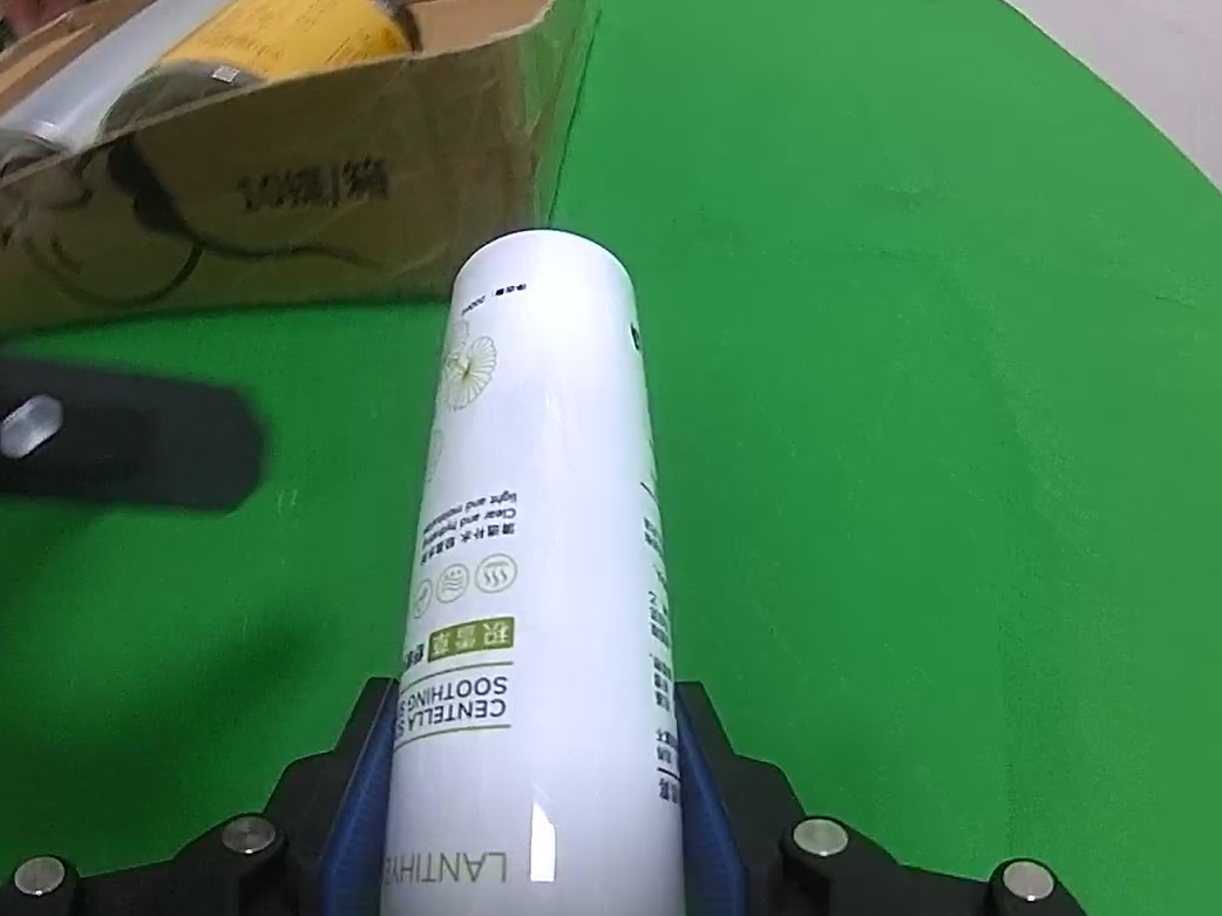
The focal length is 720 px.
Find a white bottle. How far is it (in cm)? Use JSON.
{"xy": [536, 792], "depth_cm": 8.3}
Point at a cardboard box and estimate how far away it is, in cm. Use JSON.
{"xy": [366, 178], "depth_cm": 17.6}
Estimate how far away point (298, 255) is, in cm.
20.0
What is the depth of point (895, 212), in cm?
22.6
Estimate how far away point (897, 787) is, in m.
0.119
